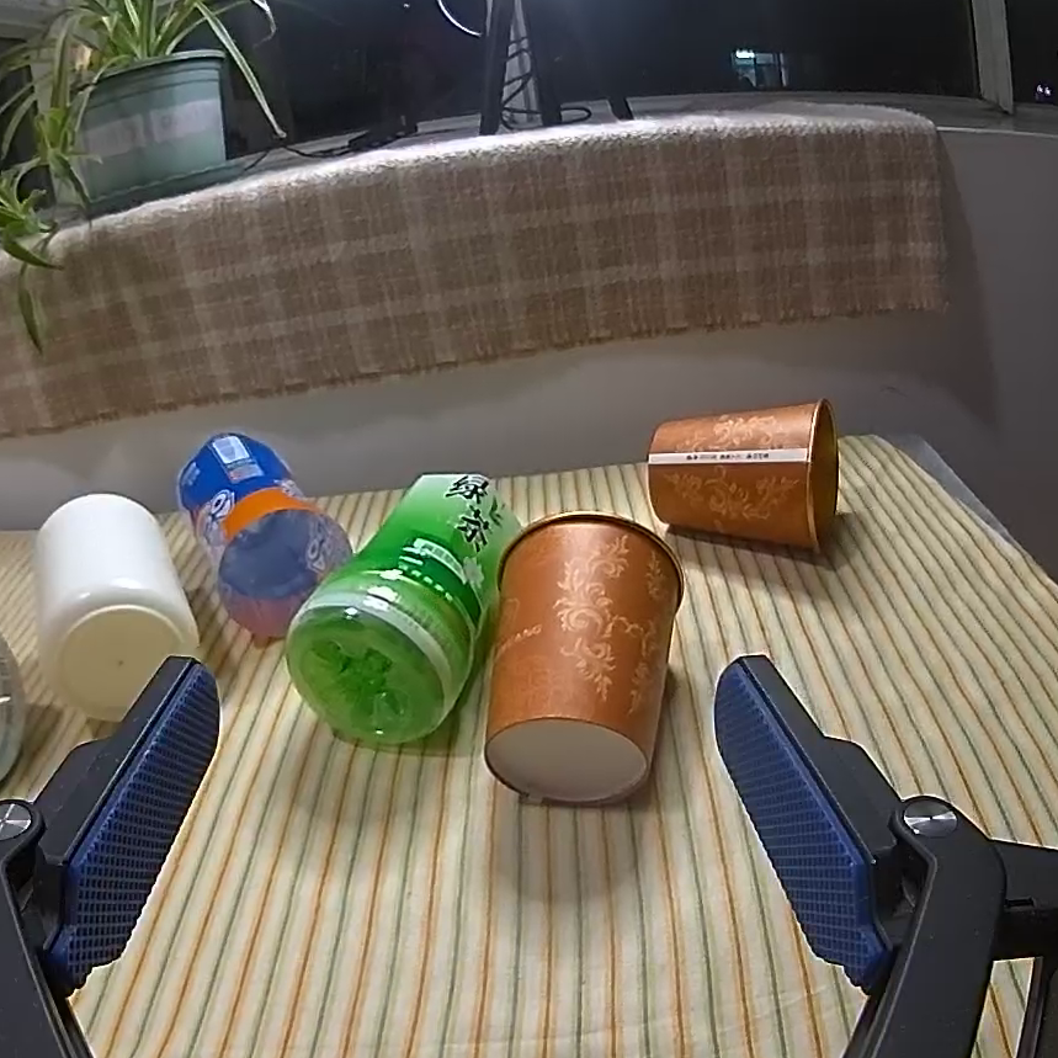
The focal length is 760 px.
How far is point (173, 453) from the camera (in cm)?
50.1
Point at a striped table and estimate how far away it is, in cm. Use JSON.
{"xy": [431, 972], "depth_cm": 18.5}
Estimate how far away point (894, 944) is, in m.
0.06
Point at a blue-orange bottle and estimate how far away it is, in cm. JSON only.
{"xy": [261, 531], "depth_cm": 32.1}
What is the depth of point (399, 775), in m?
0.26
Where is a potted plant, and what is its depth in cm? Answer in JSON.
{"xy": [138, 111], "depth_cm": 50.8}
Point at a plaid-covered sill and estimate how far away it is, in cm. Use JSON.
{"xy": [384, 285], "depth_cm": 44.4}
